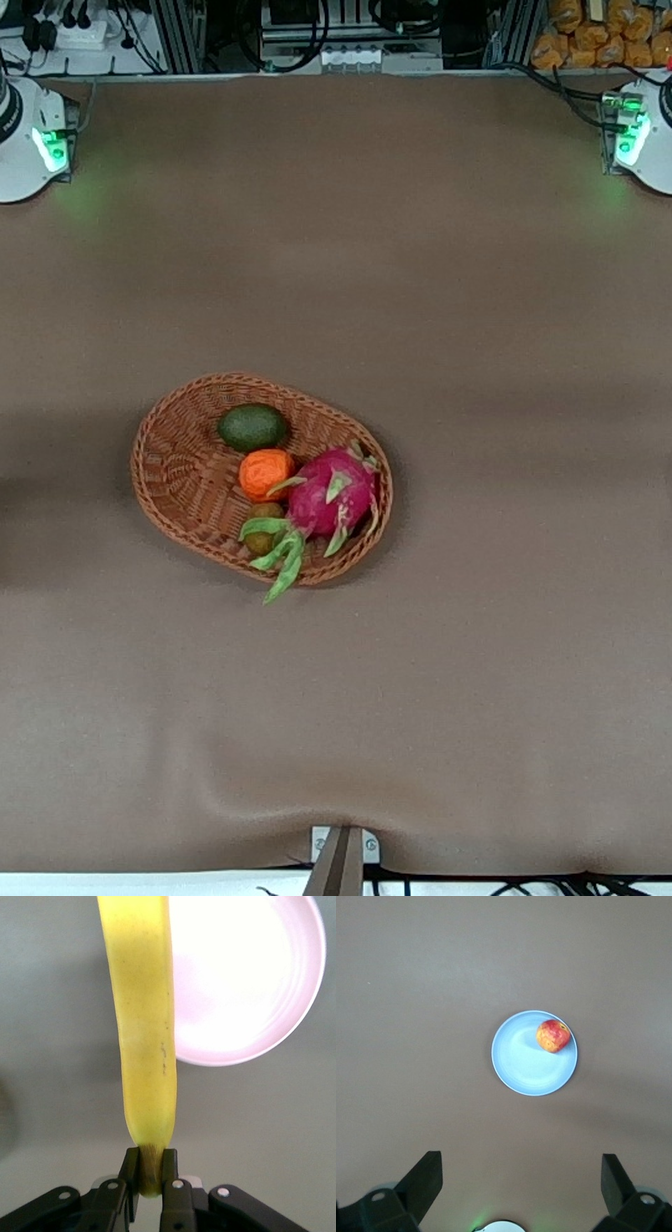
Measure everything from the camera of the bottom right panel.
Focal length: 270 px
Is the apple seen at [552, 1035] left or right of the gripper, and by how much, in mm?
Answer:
right 38
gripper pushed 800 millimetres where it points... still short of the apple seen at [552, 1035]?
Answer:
No
